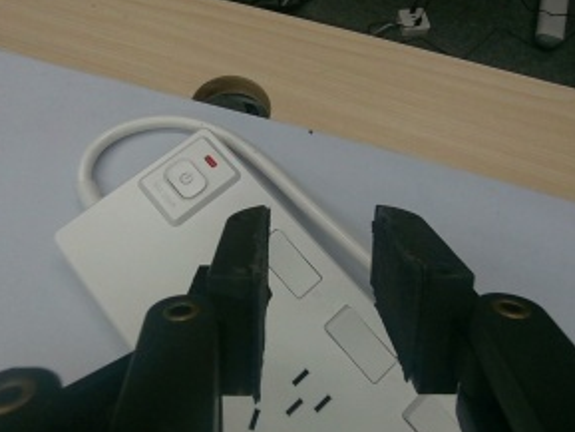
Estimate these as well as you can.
Prompt: Point to any strip, then give the depth in centimetres. It may not be in the frame, in which case answer NOT_FOUND.
Response: (305,331), 17.4 centimeters

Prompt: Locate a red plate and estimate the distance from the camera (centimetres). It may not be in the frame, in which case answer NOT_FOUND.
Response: NOT_FOUND

